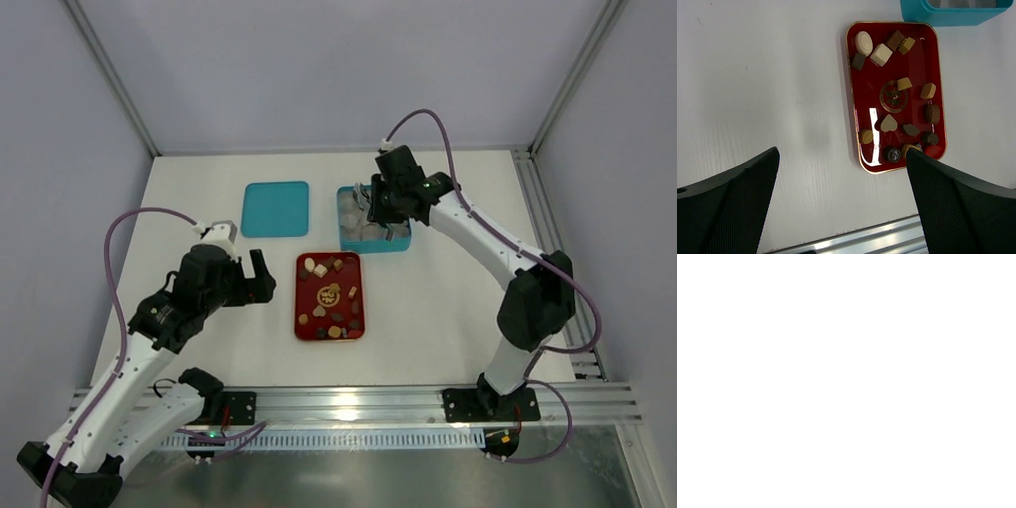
Looking down from my wrist, is the red tray seen at (x=853, y=90) off to my left?
A. No
B. Yes
Answer: A
fingertips to the red tray seen at (x=853, y=90), forward component along the gripper's pointing direction only?
A. 17.7 centimetres
B. 4.6 centimetres
C. 9.0 centimetres
D. 34.9 centimetres
Answer: A
